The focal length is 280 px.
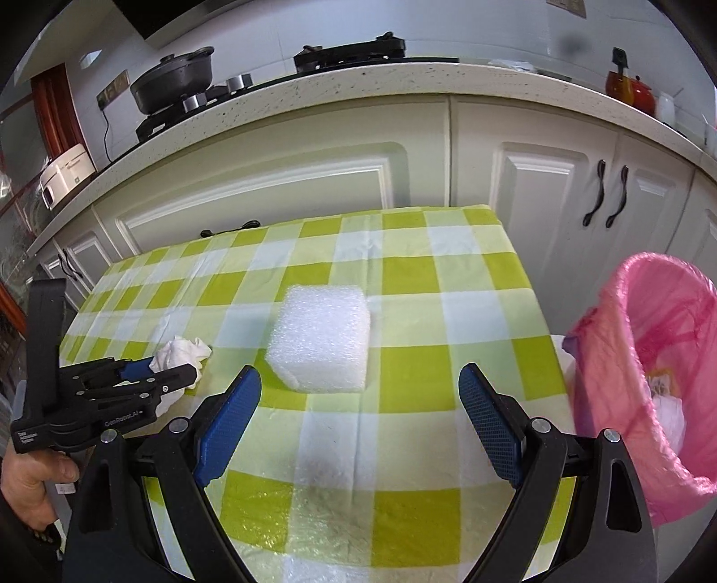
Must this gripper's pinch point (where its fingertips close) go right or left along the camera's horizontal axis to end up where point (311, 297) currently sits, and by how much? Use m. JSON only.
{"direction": "left", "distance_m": 0.038}

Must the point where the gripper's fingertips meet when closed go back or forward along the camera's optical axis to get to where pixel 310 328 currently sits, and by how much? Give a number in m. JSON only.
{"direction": "forward", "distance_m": 0.056}

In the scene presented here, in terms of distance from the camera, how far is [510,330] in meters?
0.215

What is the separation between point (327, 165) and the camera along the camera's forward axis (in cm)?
35.0

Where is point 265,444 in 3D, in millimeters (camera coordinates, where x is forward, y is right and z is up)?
(178, -72, -111)

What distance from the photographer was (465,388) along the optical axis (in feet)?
0.355

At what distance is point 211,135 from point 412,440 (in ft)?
1.344

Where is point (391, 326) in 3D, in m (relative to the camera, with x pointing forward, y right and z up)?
(0.238, 0.027, -0.026)

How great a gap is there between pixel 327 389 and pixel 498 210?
35.8 centimetres

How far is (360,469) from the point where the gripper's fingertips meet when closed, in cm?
8.5

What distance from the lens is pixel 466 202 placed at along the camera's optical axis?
1.220 ft

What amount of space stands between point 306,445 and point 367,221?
0.920 feet

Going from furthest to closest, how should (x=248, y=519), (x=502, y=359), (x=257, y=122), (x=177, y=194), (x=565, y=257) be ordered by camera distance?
(x=565, y=257) → (x=177, y=194) → (x=257, y=122) → (x=502, y=359) → (x=248, y=519)

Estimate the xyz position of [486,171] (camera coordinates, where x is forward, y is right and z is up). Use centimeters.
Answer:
(33.0, 17.8, 17.7)

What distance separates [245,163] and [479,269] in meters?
0.343

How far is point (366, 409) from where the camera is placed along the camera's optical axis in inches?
7.49

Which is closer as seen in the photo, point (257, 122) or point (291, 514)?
point (291, 514)

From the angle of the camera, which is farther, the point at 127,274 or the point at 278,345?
the point at 127,274

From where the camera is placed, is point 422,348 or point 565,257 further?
point 565,257

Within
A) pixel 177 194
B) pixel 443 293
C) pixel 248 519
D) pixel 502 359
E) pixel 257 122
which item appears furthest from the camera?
pixel 177 194

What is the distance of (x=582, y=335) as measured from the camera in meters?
0.193

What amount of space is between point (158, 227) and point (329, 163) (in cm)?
37.3

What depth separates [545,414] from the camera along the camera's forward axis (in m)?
0.159

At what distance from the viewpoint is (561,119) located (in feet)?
0.795

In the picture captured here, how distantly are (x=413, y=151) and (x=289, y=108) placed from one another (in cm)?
16.8

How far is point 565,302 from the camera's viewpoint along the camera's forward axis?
0.500 meters

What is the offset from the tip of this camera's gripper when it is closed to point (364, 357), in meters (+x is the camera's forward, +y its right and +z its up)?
(0.062, 0.002, -0.006)
